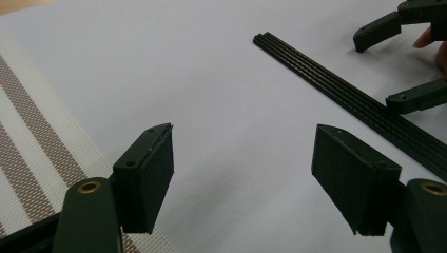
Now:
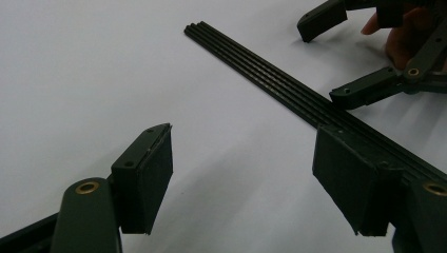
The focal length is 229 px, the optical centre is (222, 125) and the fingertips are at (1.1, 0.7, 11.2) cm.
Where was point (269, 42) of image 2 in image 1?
[326, 51]
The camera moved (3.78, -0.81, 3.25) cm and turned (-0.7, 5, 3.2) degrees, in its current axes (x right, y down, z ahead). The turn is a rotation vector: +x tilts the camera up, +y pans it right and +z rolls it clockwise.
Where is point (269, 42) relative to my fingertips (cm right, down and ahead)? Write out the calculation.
In image 1: (326, 51)
Lens distortion: small
Corrected for the turn = (326, 51) rotated by (0.7, -5, -3.2) degrees = (299, 45)
Parallax in x = 299 - 269 = 30 px
Pixels from centre = 299 - 222 = 77 px
Depth = (focal length * move right - pixels from centre * move ahead) / parallax = (229 * 3.78 - 77 * 3.25) / 30 = (865.62 - 250.25) / 30 = 615.37 / 30 = 20.5 cm
Right of the camera = (x - centre x) * depth / focal length = (269 - 222) * 20.5 / 229 = 4.2 cm
Down from the camera = (y - centre y) * depth / focal length = (42 - 125) * 20.5 / 229 = -7.4 cm
From the fingertips = (right, down, depth) - fingertips = (4.2, -7.4, 20.5) - (1.1, 0.7, 11.2) = (3.1, -8.1, 9.3) cm
If I closed now, would that point be between the fingertips? no
